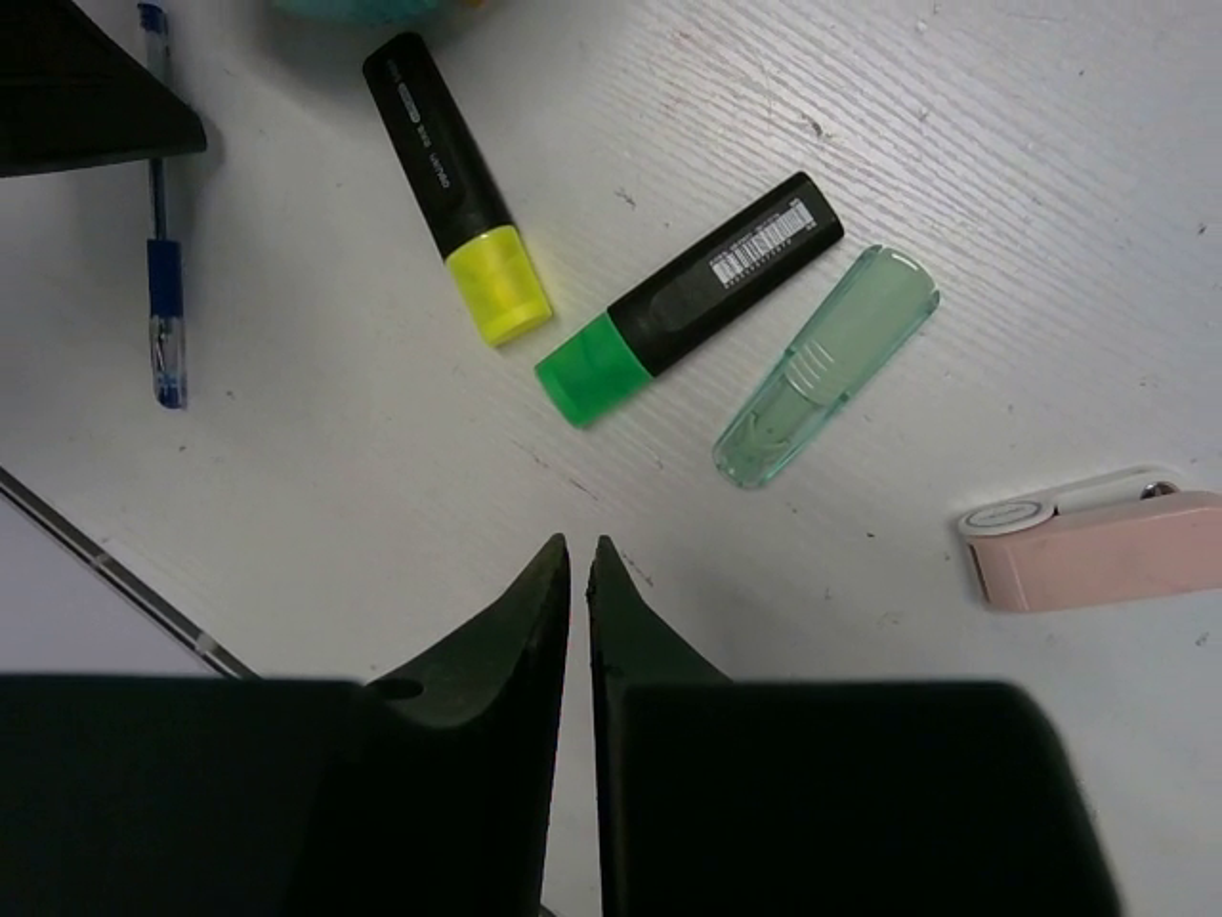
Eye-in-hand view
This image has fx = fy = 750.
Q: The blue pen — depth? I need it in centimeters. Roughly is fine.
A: 30 centimetres.
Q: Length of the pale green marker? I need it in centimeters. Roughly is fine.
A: Probably 9 centimetres.
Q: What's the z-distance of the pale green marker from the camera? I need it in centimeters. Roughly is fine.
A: About 22 centimetres.
